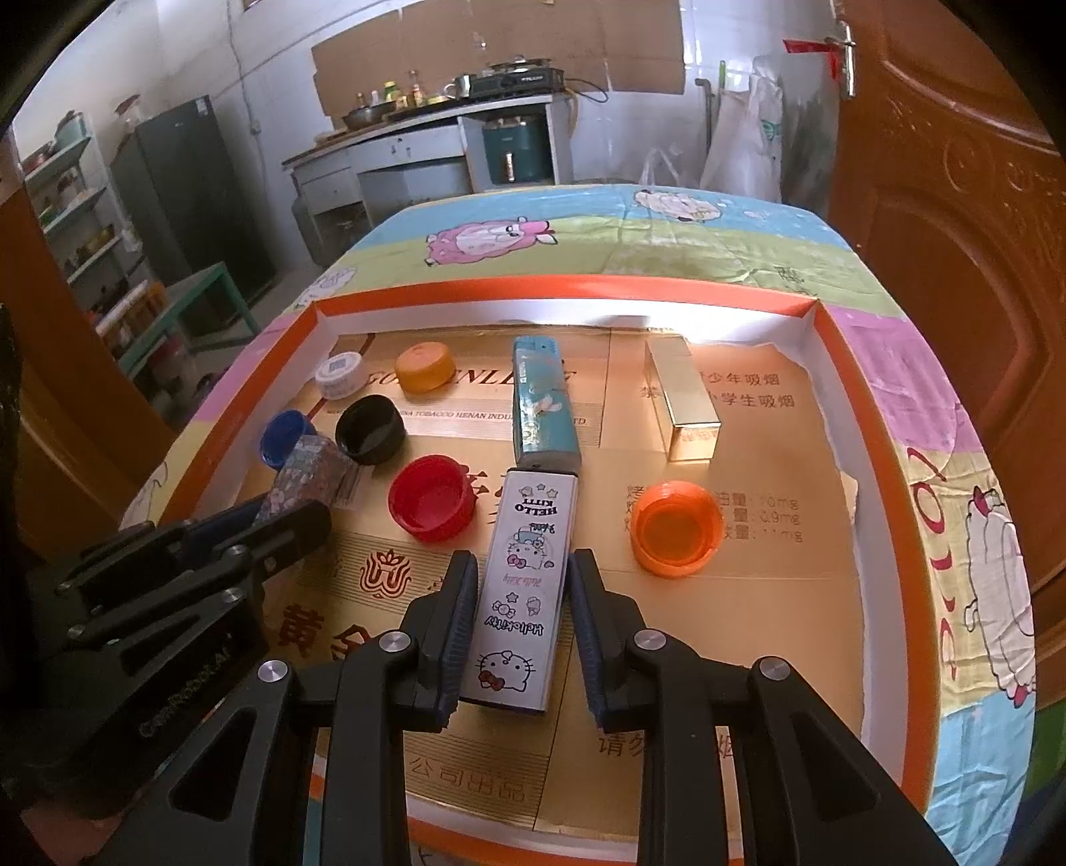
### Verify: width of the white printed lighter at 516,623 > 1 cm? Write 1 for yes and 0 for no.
1

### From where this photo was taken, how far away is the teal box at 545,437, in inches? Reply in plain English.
Looking through the camera, the teal box at 545,437 is about 5.8 in away.

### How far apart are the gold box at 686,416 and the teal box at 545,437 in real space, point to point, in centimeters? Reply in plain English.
Taking depth into account, the gold box at 686,416 and the teal box at 545,437 are 5.1 cm apart.

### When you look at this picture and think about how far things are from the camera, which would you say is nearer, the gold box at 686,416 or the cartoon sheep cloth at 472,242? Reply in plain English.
Of the gold box at 686,416 and the cartoon sheep cloth at 472,242, the camera is closer to the gold box.

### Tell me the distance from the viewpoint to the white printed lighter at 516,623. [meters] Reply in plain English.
From the lens, the white printed lighter at 516,623 is about 0.108 m away.

